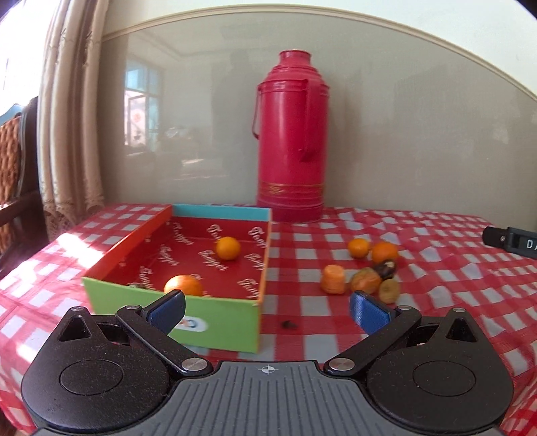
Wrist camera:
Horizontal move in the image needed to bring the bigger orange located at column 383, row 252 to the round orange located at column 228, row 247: left.
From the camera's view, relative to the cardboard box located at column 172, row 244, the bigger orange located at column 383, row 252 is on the right.
